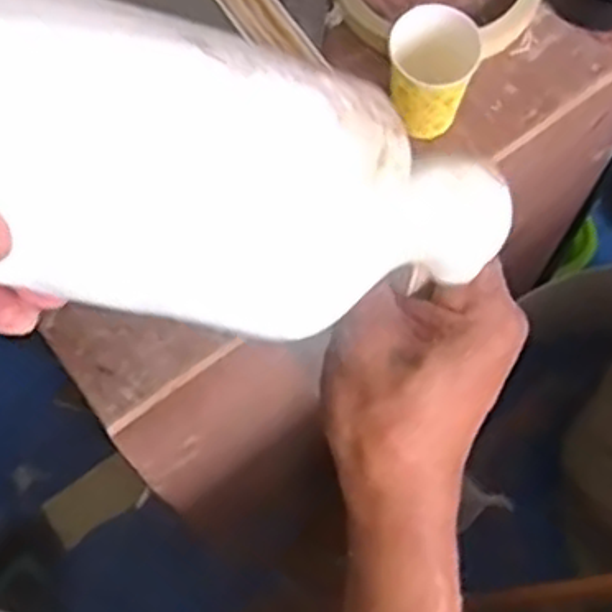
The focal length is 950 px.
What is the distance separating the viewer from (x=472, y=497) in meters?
1.080

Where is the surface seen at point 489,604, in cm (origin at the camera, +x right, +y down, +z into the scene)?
(21.2, 34.5, 111.1)

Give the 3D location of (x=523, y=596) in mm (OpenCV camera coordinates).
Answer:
(252, 336, 1112)

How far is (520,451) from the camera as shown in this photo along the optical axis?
1.441 metres

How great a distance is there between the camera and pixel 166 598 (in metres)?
1.392

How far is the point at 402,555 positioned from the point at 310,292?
0.412 ft

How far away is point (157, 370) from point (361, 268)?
445 mm

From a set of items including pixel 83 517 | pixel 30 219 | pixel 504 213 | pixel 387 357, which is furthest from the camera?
pixel 83 517

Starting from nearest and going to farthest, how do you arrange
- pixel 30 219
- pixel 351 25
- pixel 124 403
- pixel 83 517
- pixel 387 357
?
pixel 30 219 → pixel 387 357 → pixel 124 403 → pixel 351 25 → pixel 83 517

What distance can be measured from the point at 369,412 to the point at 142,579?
1.139 metres

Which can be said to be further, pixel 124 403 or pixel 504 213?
pixel 124 403

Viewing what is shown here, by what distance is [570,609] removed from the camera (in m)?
1.346

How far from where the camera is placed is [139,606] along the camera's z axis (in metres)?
1.395

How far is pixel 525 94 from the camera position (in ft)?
2.544

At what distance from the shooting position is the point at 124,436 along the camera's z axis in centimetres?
72.3

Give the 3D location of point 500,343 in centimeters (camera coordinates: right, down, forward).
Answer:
(7.2, 1.4, 35.0)

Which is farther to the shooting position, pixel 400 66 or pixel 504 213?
pixel 400 66

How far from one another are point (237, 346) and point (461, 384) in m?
0.391

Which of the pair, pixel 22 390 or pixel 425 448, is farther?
pixel 22 390

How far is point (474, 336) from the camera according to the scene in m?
0.347

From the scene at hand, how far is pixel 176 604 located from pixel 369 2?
93.6 centimetres

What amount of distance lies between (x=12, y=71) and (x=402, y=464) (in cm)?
22.8

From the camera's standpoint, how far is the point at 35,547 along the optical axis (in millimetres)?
1421
